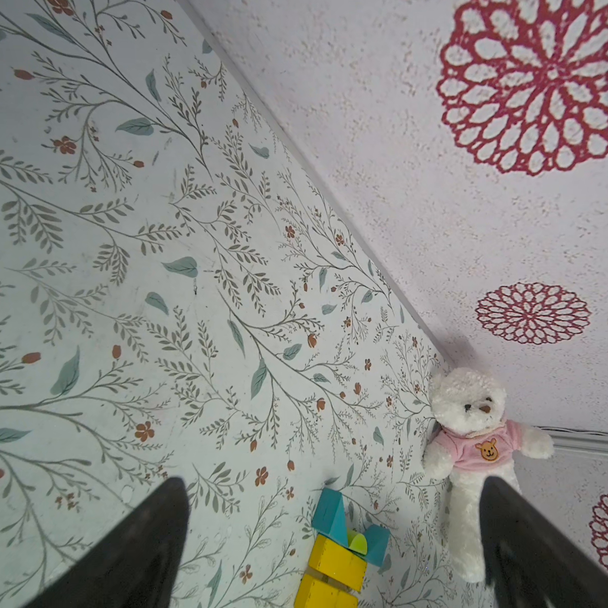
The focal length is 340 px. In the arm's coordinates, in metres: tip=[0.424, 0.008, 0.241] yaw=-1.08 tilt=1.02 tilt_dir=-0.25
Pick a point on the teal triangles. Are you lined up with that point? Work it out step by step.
Teal triangles: pixel (332, 513)
Going straight down, the gripper lands at: (100, 423)
Error right in the image: about 0.231 m
Error up in the image: about -0.110 m
Image right, in the arm's axes = (cos(yaw), sin(yaw)) = (cos(-1.08), sin(-1.08)) = (0.471, -0.882)
Image up, in the arm's axes = (-sin(yaw), cos(yaw)) = (0.882, 0.471)
Move = error right * image right + error up * image up = 0.231 * (0.471, -0.882) + (-0.110) * (0.882, 0.471) = (0.012, -0.256) m
Target = tip + move = (0.424, 0.008) + (0.012, -0.256) = (0.436, -0.248) m
Length of the move = sqrt(0.012^2 + (-0.256)^2) = 0.256 m
Lined up (within 0.02 m)? 0.256 >= 0.02, so no
